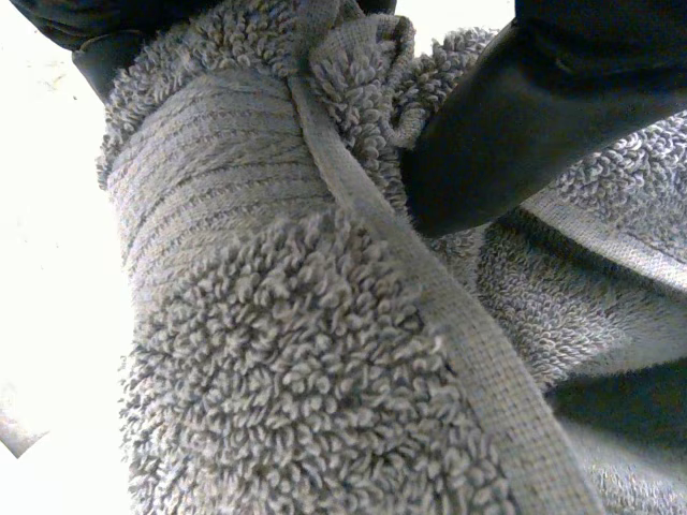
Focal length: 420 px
Prompt: In this picture, how far from the camera is the surface at (x=117, y=332) in millimetres?
Response: 605 mm

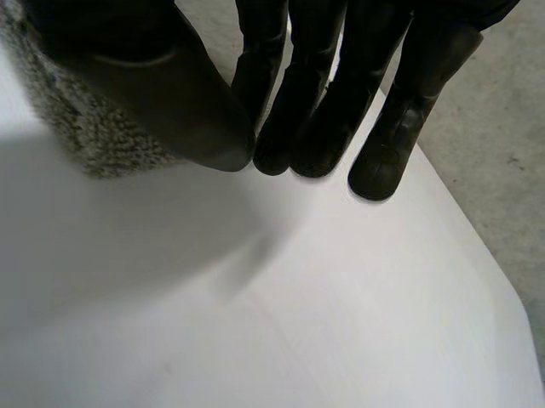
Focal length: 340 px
Prompt: In this picture, how far from the camera is the surface at (x=122, y=357) in millimetres?
Response: 108 mm

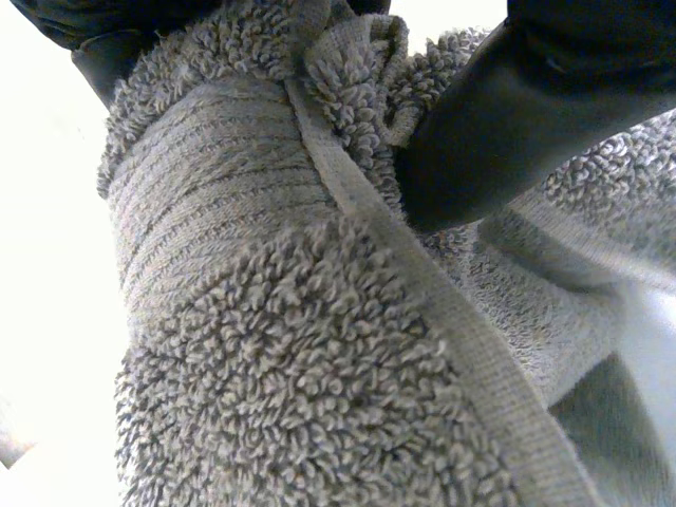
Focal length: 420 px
Prompt: In this picture, how far from the camera is the surface at (x=58, y=153) in millimetres?
Response: 570 mm

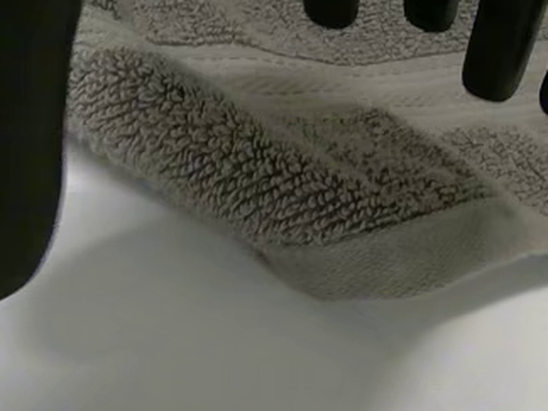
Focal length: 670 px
Prompt: In this picture, how far from the camera is the surface at (x=60, y=393) in millimetres?
Response: 134 mm

